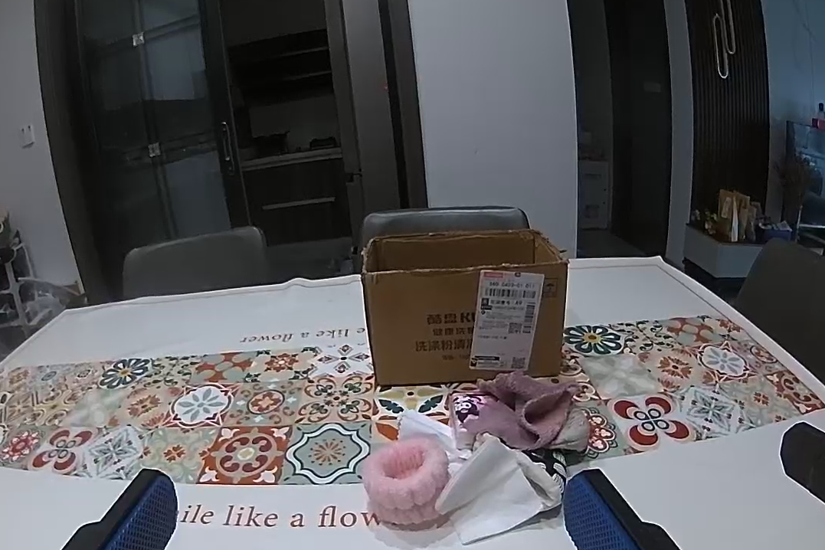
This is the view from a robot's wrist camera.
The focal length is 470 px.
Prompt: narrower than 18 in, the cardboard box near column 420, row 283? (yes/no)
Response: Yes

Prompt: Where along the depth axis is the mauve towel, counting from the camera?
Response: Around 16.2 in

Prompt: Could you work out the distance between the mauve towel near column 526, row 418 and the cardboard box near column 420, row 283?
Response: Around 7.3 in

